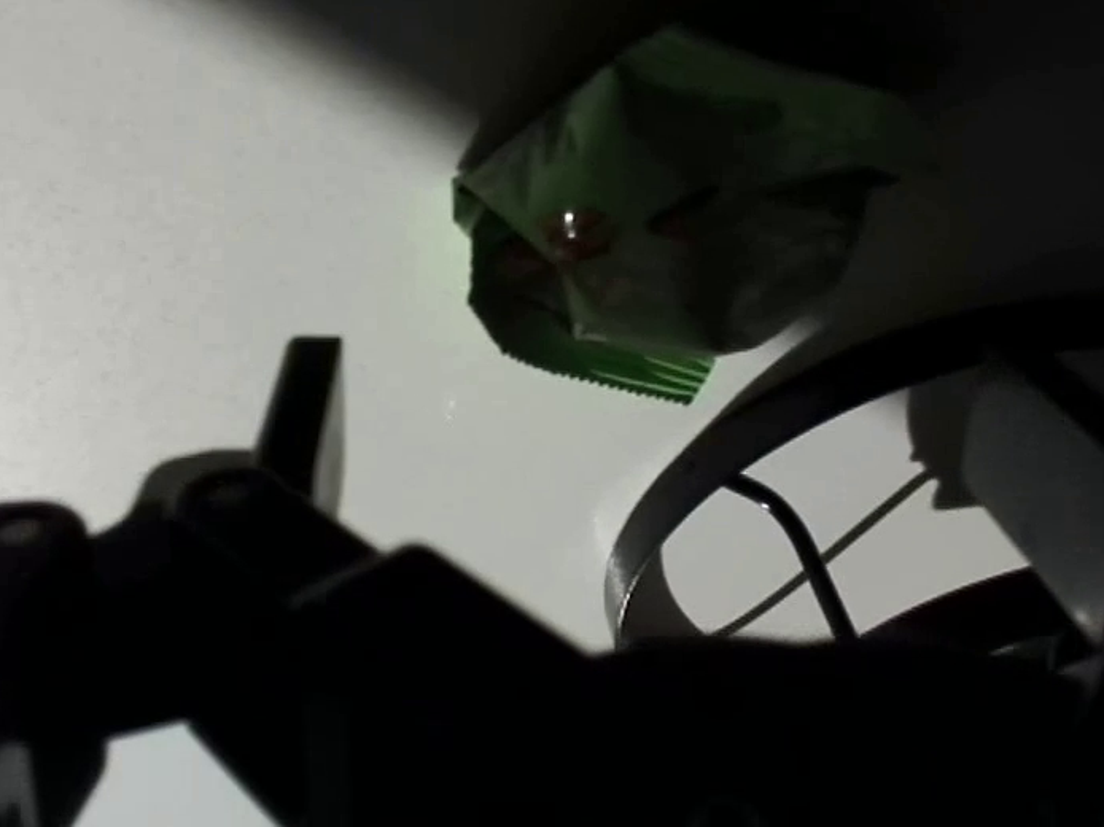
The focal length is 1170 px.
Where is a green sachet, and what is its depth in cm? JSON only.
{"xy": [664, 212], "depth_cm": 20.1}
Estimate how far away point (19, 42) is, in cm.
20.0
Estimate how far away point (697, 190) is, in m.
0.201
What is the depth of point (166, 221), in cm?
22.9
